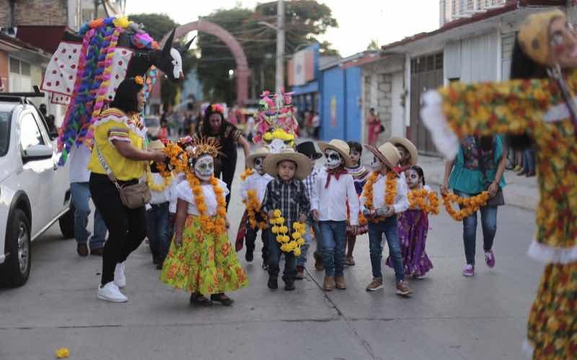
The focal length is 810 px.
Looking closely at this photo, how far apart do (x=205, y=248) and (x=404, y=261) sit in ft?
7.36

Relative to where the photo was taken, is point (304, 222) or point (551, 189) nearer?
point (551, 189)

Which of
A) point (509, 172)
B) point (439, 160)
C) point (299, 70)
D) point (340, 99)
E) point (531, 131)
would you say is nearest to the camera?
point (531, 131)

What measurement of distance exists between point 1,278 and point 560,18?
554 centimetres

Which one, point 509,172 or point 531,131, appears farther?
point 509,172

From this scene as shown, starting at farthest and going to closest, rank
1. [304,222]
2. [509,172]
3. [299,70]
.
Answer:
[299,70] → [509,172] → [304,222]

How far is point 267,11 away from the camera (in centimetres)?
6275

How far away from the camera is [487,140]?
4.34 meters

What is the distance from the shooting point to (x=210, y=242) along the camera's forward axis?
673 centimetres

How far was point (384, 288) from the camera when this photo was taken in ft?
24.6

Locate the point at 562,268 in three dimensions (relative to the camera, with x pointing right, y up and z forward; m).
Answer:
(1.27, -0.41, 3.73)

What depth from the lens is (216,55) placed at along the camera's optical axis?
71.4m

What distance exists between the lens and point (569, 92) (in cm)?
360

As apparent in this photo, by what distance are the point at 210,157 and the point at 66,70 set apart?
312 centimetres

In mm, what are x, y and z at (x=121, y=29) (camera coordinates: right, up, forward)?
(-1887, 1708, 9102)

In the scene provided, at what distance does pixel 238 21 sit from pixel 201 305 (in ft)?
211

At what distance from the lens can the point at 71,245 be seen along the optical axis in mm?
9844

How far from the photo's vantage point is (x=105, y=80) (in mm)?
8695

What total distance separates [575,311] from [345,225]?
394cm

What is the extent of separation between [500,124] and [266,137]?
581 centimetres

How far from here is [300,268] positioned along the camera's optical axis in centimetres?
802

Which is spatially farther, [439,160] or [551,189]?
[439,160]

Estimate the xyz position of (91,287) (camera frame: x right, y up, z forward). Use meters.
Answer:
(-1.83, -1.01, 7.51)
